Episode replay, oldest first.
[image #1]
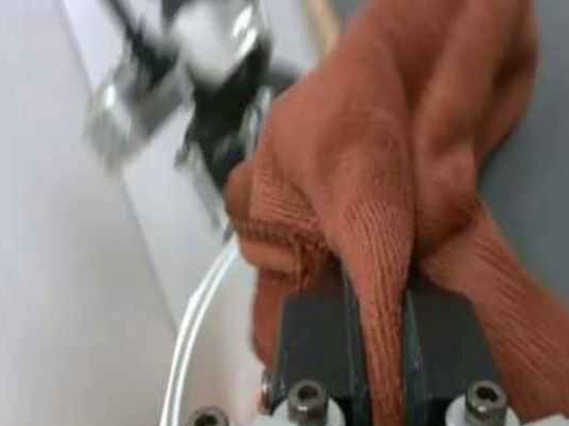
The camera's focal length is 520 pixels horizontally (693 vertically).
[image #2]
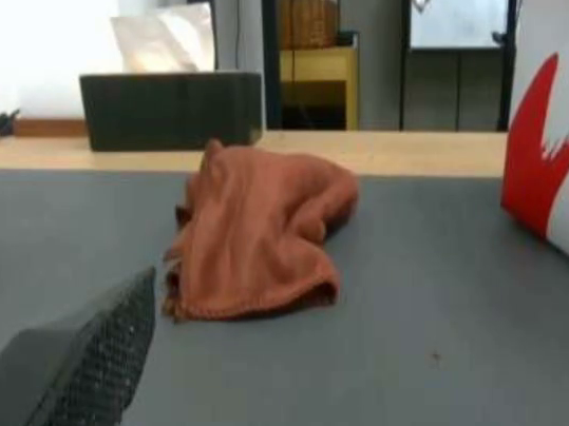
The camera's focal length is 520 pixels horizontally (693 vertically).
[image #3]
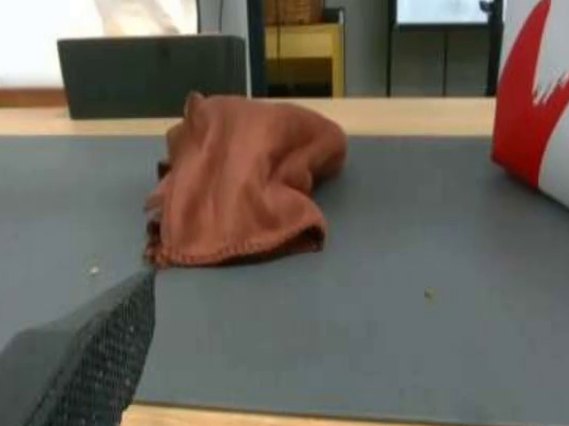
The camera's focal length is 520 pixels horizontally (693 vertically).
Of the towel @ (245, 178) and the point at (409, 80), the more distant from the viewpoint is the point at (409, 80).
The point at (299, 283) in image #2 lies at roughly 0.30 m from the camera.
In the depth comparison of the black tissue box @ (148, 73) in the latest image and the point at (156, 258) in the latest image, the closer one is the point at (156, 258) in the latest image.
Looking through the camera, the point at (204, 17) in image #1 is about 0.28 m away.
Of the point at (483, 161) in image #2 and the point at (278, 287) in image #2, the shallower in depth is the point at (278, 287) in image #2.
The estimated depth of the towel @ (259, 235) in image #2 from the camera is 0.31 m.
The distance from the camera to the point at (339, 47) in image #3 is 2.36 m.
